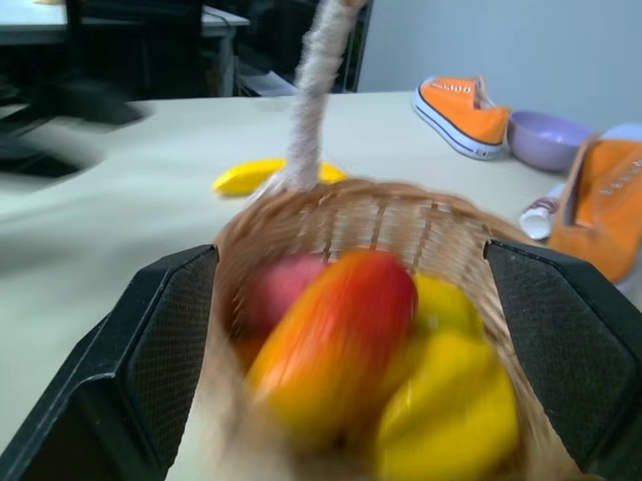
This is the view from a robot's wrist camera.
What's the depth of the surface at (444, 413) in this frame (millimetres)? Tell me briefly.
Maybe 181 millimetres.
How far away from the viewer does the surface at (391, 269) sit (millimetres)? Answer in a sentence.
Its depth is about 197 millimetres.
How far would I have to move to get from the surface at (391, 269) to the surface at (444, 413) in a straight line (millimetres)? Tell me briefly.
71 millimetres
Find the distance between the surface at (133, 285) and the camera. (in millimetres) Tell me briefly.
Somewhere near 70 millimetres.
